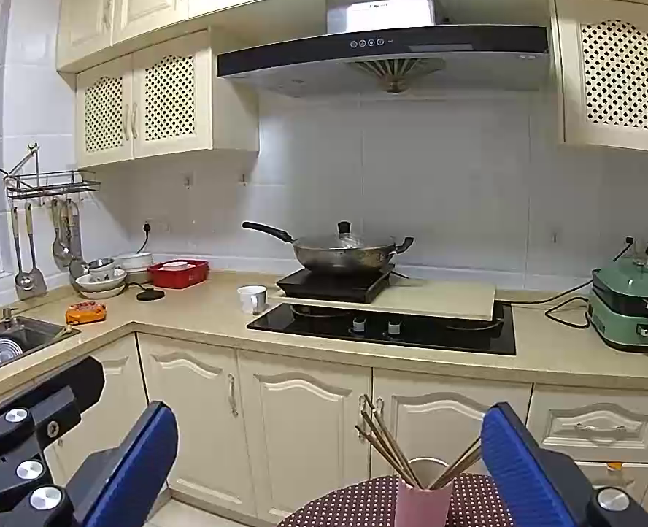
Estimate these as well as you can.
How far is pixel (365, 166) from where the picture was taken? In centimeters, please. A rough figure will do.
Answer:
157 centimeters
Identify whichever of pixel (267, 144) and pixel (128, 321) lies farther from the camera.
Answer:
Pixel (267, 144)
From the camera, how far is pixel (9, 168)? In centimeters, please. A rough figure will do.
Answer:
137 centimeters
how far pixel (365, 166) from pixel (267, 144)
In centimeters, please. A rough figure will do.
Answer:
40 centimeters
